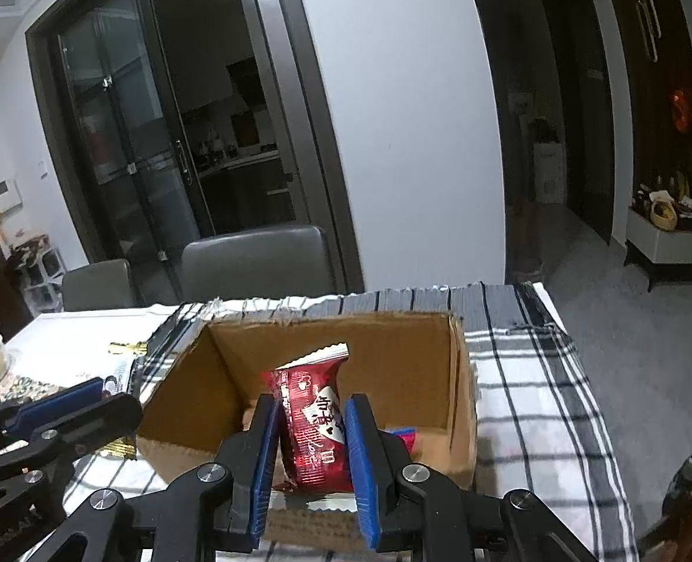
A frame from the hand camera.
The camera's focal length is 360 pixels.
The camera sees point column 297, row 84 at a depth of 1.246 m.
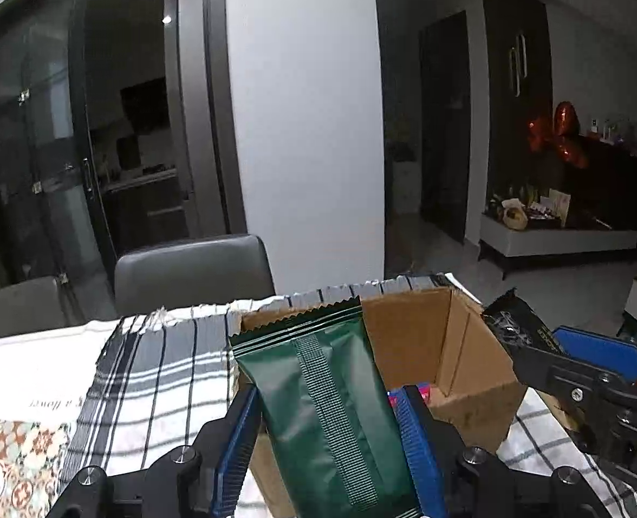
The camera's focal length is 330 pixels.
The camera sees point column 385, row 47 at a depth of 2.977 m.
